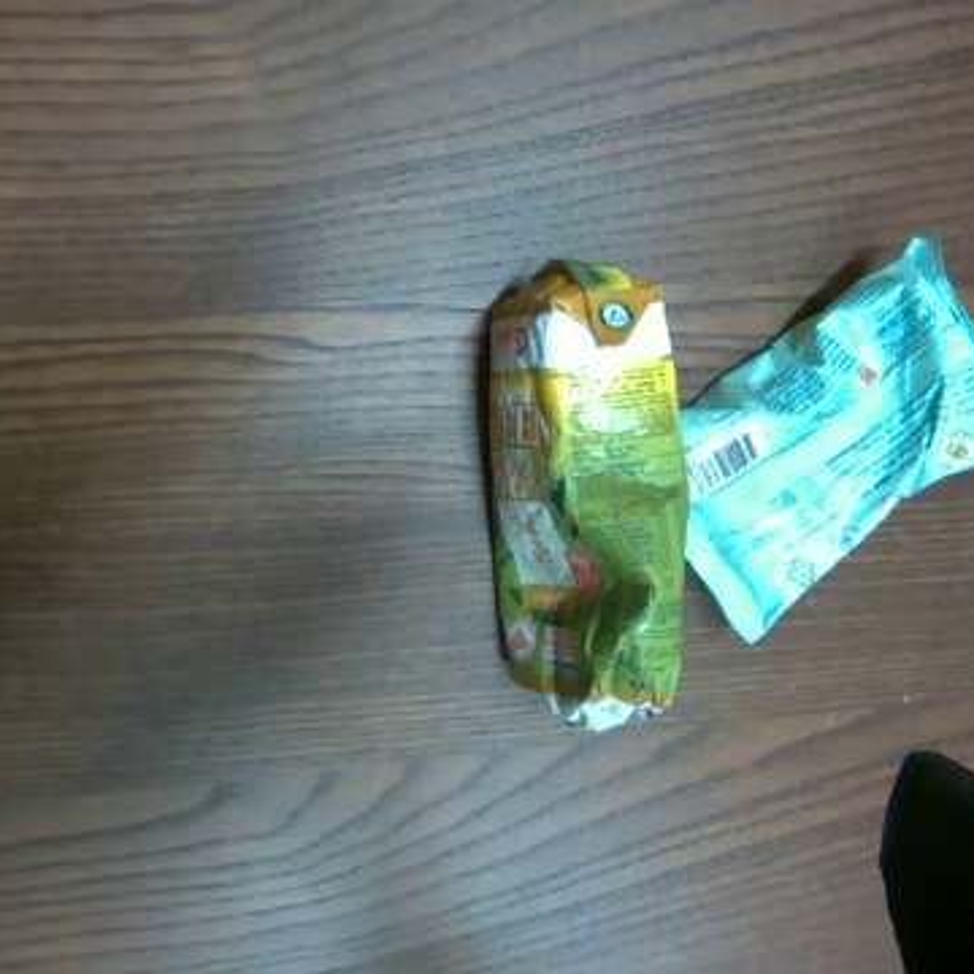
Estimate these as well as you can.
How far past the fingertips, in the pointing direction, is the teal packet? In millimeters, please. Number only.
207
Do you know how far the fingertips are from the barcode? In millimeters, please. Number only.
231
How much do the fingers need to go left or right to get in line with the teal packet? In millimeters, please. Number only. Count left as positive.
-154
